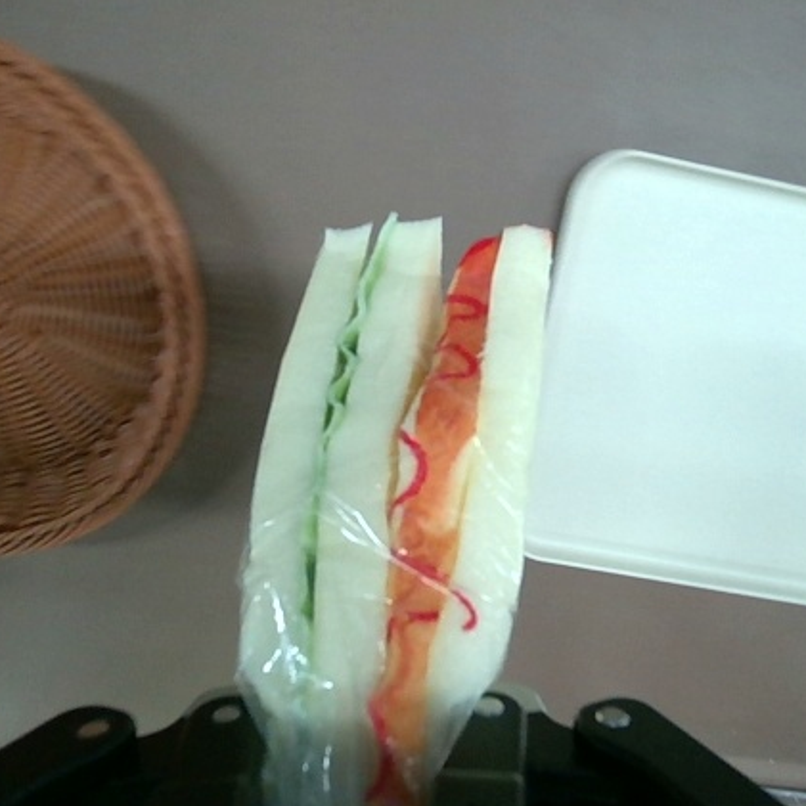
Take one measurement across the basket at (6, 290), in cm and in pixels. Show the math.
Physical size ≈ 27.3 cm
Opposite edges: (29, 56), (29, 550)
Size in the image = 550 − 56 = 494 px
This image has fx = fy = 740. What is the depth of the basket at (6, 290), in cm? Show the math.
Distance = focal length × physical size ÷ size in the image = 740 × 27.3 ÷ 494 = 40.9 cm
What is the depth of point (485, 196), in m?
0.441
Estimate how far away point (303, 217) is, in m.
0.442
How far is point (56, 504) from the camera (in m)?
0.445
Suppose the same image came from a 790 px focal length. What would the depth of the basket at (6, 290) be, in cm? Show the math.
Distance = focal length × physical size ÷ size in the image = 790 × 27.3 ÷ 494 = 43.7 cm
